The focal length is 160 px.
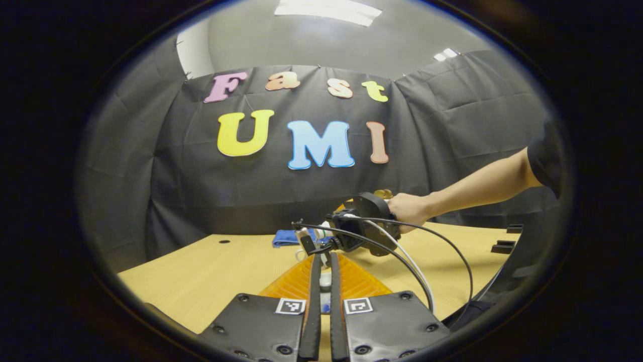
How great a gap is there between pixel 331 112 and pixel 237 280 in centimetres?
117.6

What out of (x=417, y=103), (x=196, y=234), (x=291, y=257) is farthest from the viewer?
(x=417, y=103)

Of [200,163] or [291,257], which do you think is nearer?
[291,257]

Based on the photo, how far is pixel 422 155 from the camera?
1042mm

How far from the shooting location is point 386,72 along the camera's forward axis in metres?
1.247

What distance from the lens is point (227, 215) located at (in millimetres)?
818

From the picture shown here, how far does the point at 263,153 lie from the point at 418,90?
1.389 metres

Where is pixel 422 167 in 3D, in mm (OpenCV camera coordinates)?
(763, -170, 1029)

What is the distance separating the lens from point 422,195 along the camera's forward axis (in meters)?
1.002

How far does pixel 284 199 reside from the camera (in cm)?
88.6

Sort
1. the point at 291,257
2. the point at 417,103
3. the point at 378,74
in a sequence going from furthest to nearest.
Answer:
the point at 378,74 → the point at 417,103 → the point at 291,257

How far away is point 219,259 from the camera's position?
0.461 m

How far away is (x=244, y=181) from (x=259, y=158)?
0.566 feet

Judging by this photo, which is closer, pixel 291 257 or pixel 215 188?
pixel 291 257

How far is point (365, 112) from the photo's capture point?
43.07 inches

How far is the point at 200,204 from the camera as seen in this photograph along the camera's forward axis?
2.503 ft

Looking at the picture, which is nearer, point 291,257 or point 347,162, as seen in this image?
point 291,257

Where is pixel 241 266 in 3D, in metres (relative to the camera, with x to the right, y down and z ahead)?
(-0.272, 0.307, 0.432)

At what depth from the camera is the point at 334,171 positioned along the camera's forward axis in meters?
0.960

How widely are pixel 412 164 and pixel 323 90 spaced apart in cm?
94.9

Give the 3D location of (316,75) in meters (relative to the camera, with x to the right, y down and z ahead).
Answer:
(-0.046, -1.105, 1.075)

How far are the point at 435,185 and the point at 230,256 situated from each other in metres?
1.296

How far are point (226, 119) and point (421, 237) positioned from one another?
1.353m
